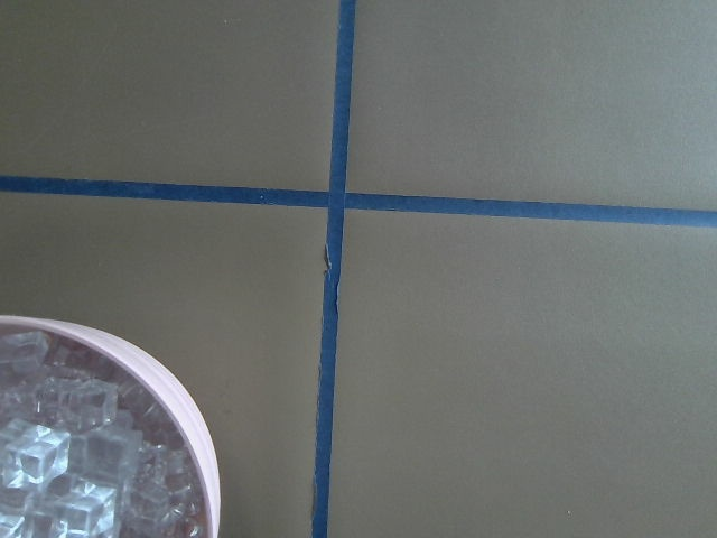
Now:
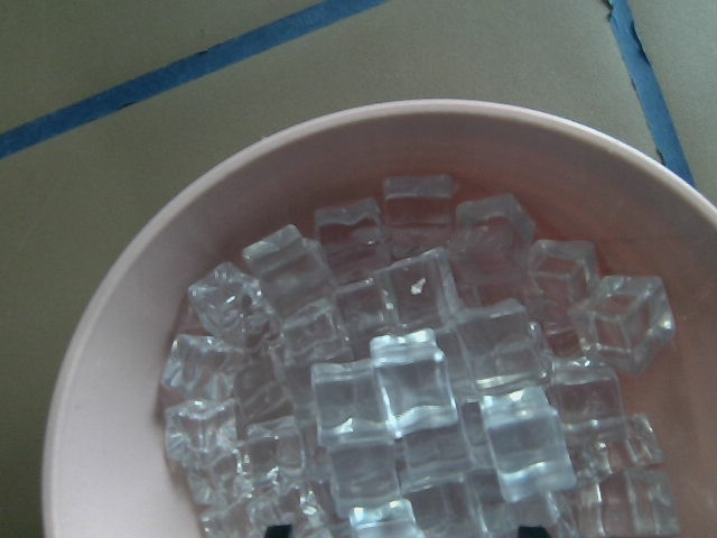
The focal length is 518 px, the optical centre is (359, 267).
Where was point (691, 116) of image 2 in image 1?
[349, 355]
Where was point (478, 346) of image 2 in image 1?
[101, 452]
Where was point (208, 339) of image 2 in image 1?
out of view
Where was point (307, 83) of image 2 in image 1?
[122, 229]
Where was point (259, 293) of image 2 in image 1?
out of view
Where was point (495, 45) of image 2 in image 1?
[247, 259]
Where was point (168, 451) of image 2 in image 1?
out of view
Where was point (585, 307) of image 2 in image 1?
[174, 455]
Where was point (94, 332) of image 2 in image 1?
out of view
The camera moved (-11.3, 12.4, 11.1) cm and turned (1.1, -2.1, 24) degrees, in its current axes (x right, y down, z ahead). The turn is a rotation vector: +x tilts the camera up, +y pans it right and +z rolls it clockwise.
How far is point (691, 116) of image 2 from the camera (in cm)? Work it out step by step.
Same point in image 1: (349, 355)
Lens distortion: small
With the camera's turn undone = (349, 355) rotated by (-1.1, 2.1, -24) degrees = (406, 358)
Disparity in x = 406 - 691 = -285 px
Pixels from centre = 406 - 359 = 47 px
Depth = (focal length * move right - pixels from centre * move ahead) / disparity = (518 * (-11.3) - 47 * 11.1) / (-285) = (-5853.4 - 521.7) / (-285) = -6375.1 / (-285) = 22.4 cm
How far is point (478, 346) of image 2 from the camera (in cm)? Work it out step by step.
Same point in image 1: (101, 452)
Lens distortion: small
With the camera's turn undone = (101, 452) rotated by (-1.1, 2.1, -24) degrees = (220, 545)
Disparity in x = 220 - 478 = -258 px
Pixels from centre = 220 - 359 = -139 px
Depth = (focal length * move right - pixels from centre * move ahead) / disparity = (518 * (-11.3) - (-139) * 11.1) / (-258) = (-5853.4 - (-1542.9)) / (-258) = -4310.5 / (-258) = 16.7 cm
